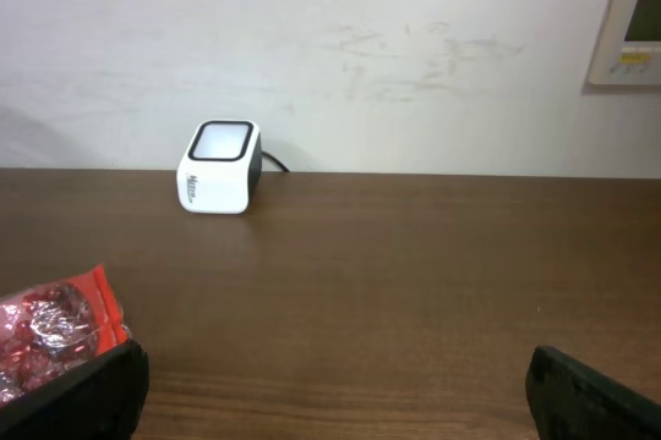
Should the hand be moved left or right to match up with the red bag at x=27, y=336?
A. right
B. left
B
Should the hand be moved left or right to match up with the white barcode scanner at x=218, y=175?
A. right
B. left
B
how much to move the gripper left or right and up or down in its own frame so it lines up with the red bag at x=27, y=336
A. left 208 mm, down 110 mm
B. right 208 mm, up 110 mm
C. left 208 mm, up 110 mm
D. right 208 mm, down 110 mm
A
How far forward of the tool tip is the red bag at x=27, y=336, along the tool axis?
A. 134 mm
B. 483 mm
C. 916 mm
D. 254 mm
A
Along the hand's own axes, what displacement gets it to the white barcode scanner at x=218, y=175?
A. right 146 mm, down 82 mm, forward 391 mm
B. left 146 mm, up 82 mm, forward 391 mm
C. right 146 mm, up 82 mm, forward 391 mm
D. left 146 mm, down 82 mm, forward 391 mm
D
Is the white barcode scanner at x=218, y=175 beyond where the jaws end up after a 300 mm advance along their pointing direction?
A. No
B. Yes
B
